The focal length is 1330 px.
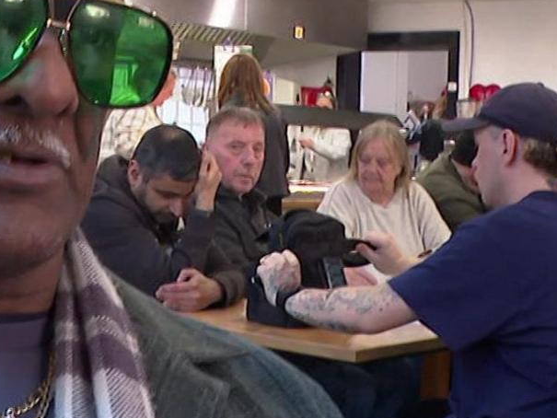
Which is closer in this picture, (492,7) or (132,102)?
(132,102)

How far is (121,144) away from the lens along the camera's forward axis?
6.41m

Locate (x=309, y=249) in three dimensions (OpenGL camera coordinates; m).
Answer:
(0.08, -0.11, -3.71)

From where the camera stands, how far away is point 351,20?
41.3 feet

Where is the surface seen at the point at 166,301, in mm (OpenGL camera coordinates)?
(-346, -287, -4112)

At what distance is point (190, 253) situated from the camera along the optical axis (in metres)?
4.28

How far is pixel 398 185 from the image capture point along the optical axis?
18.4ft

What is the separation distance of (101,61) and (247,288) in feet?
10.2

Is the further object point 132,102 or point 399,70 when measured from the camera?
point 399,70

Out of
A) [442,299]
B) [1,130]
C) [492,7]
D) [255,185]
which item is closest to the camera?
[1,130]

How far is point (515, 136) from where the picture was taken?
3.45 m

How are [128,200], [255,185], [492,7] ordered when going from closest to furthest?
1. [128,200]
2. [255,185]
3. [492,7]

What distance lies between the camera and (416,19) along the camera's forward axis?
13002mm

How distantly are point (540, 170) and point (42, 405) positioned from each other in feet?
8.58

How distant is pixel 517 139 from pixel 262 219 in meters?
1.71

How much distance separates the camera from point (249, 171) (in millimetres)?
4712

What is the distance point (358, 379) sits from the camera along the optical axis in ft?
13.8

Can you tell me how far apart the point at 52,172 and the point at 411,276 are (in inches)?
90.5

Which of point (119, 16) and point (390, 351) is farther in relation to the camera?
point (390, 351)

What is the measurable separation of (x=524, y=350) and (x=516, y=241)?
247 millimetres

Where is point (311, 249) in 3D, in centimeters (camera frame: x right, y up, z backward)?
(9, -11, -371)

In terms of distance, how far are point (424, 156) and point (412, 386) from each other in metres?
4.08

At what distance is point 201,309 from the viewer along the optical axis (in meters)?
4.14
